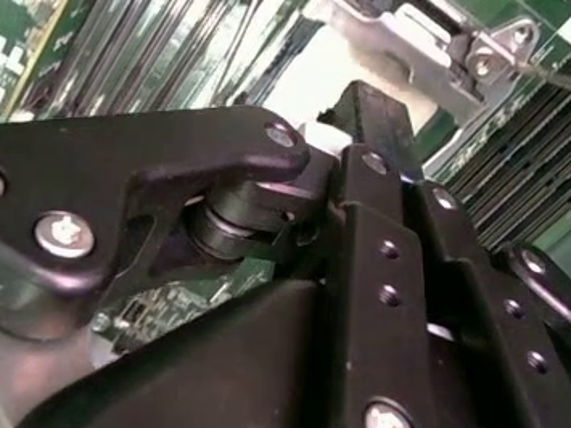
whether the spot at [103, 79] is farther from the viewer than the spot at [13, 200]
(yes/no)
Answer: yes
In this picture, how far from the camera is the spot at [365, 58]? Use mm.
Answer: About 178 mm from the camera.
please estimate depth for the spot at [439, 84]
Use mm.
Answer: About 176 mm from the camera.
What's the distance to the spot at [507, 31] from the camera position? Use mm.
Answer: 176 mm, roughly.
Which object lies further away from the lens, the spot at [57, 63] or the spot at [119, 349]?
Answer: It would be the spot at [119, 349].
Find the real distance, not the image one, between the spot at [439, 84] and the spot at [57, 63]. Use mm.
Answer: They're about 110 mm apart.
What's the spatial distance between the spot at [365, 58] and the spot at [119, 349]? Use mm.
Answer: About 160 mm.
